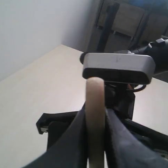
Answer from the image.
**How far back from the lens is the pale wooden handle seen at [94, 102], in centimetres? Just the number.**
8.9

**How long would a straight line from the pale wooden handle seen at [94, 102] to the point at [23, 62] be, in centimetres? Just the number.**
61.3

**I'm wondering how far the point at [33, 90] is from the point at [116, 136]. In centimetres, please. Just the number.**
52.3

**Can you see whether the point at [21, 84] or the point at [109, 25] is farther from the camera?**
point at [109, 25]

**Depth reading at the point at [55, 138], in centimetres? Just the number.**
19.9

**In this picture, how far from the camera is the point at [23, 62], in centimetres? Just the number.**
65.1

**Is the point at [116, 136] more in the foreground than the point at [45, 31]? Return a boolean.**
True

**Camera-to-point at [33, 90] range, in centimetres? Just the number.**
57.3

